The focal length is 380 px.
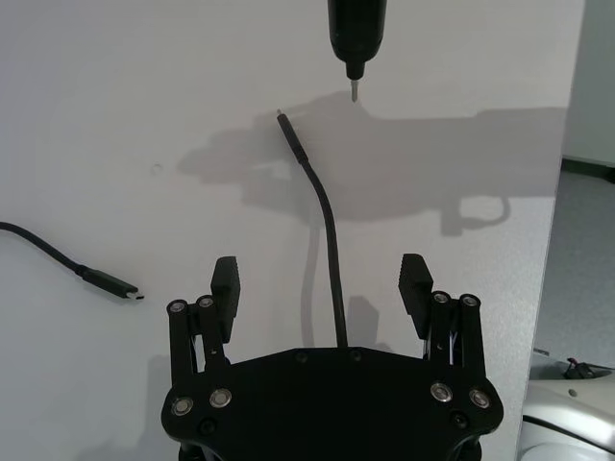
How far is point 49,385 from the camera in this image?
186 millimetres

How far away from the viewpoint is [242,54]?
284mm

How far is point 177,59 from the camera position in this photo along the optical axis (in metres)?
0.289

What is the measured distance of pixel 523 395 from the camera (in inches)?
7.12

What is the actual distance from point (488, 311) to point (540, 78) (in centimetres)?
17.5

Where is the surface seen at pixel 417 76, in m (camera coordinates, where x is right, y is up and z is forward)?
(0.078, 0.109, 0.263)

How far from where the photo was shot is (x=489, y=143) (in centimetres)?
23.8

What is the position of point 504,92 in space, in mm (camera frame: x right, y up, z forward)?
(134, 95, 255)

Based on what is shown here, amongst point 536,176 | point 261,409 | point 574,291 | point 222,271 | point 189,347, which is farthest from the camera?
point 574,291

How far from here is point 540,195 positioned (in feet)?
0.732

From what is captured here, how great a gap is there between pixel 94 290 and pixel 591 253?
1386mm

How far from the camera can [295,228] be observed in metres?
0.218

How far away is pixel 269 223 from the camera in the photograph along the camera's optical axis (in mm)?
220

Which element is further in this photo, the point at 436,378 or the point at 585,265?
the point at 585,265

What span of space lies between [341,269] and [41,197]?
0.638 feet

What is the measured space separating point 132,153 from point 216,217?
8.2cm

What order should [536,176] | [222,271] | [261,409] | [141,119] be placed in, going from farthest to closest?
[141,119] > [536,176] > [222,271] > [261,409]

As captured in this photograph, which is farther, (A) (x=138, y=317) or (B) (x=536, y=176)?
(B) (x=536, y=176)

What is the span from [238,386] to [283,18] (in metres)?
0.284

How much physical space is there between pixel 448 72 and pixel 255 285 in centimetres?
19.9

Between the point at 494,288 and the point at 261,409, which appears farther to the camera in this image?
the point at 494,288

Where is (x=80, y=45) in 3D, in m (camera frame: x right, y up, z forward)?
(-0.186, 0.153, 0.308)

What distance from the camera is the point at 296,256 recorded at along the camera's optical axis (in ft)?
0.690
